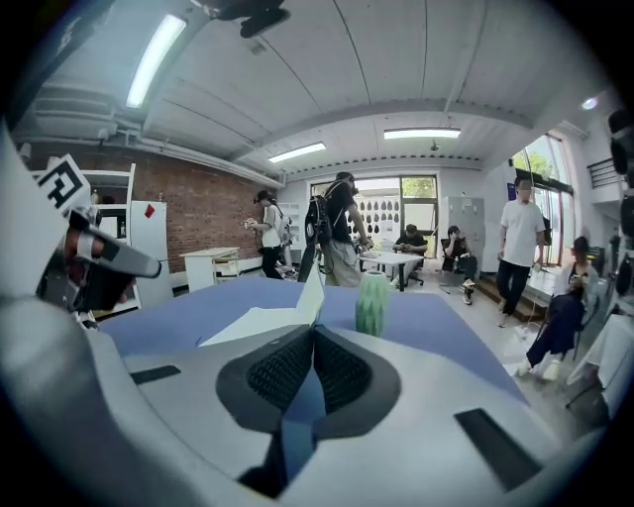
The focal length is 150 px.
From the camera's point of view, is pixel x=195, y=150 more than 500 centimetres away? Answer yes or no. no
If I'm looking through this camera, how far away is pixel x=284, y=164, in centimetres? ~401 centimetres
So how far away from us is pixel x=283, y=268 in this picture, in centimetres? ~366 centimetres
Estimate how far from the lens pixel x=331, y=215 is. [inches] ~52 inches
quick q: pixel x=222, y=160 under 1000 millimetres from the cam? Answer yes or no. no
